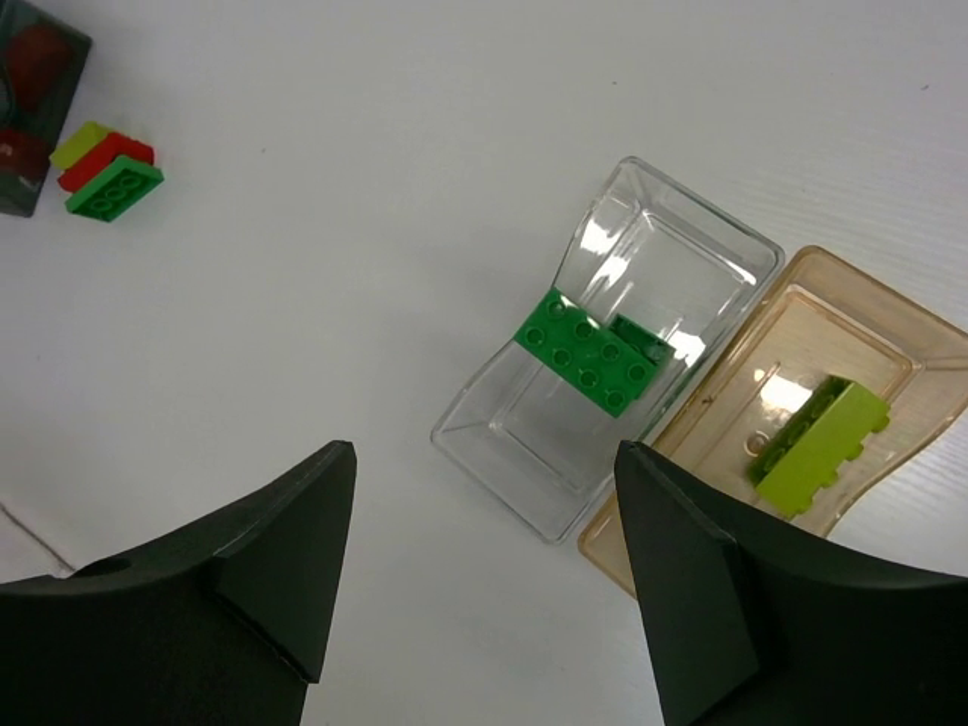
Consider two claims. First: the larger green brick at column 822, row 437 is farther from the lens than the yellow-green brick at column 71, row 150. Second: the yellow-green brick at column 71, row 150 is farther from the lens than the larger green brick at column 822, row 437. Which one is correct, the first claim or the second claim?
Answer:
The second claim
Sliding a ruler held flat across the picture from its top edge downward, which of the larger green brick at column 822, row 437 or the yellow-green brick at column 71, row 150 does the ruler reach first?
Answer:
The yellow-green brick
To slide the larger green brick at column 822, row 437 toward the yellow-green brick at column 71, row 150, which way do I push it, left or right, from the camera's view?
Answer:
Left
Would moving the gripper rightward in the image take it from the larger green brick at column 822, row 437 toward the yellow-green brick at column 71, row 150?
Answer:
No
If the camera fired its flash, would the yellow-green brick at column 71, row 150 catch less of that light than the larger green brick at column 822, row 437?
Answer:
Yes
